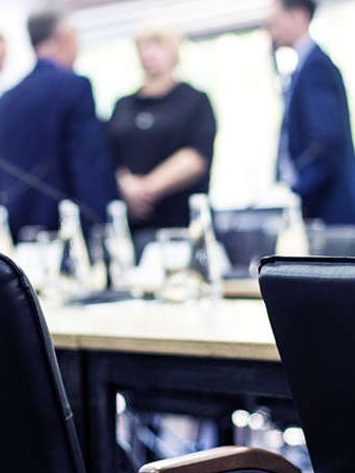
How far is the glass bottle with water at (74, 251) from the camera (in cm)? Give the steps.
Endpoints: (72, 201), (76, 291)
Actual size ≈ 22.6 cm
Apparent size = √((76 - 72)² + (291 - 201)²) = 90 px
Focal length ≈ 1170 px
Depth = focal length · actual size / apparent size = 1170 · 22.6 / 90 = 293.8 cm
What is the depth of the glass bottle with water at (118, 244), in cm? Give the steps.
Endpoints: (112, 201), (122, 288)
Actual size ≈ 24.4 cm
Apparent size = √((122 - 112)² + (288 - 201)²) = 88 px
Depth = focal length · actual size / apparent size = 1170 · 24.4 / 88 = 324.4 cm
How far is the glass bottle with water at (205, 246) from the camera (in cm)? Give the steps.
Endpoints: (195, 194), (219, 297)
Actual size ≈ 23.4 cm
Apparent size = √((219 - 195)² + (297 - 194)²) = 106 px
Depth = focal length · actual size / apparent size = 1170 · 23.4 / 106 = 258.3 cm
